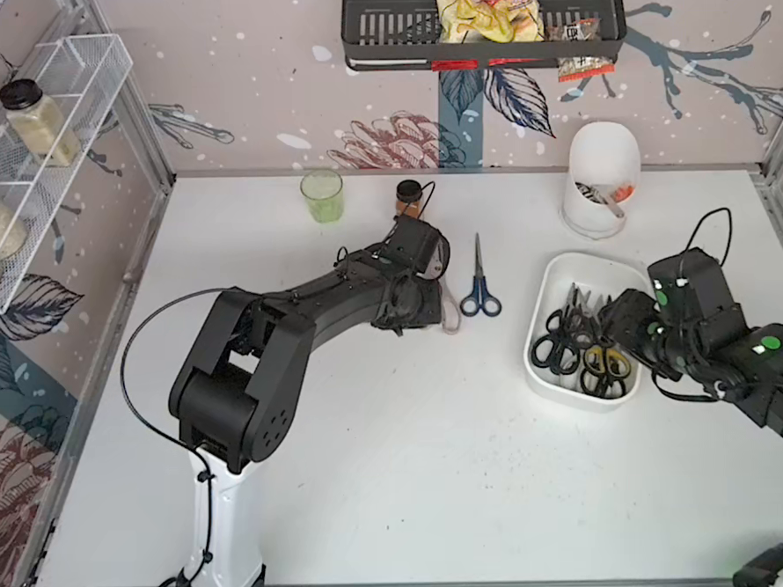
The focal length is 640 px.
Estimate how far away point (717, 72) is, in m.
1.149
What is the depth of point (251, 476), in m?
0.556
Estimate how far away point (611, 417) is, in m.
0.915
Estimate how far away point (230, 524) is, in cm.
58.4
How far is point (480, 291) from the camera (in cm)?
105.3
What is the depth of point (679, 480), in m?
0.871
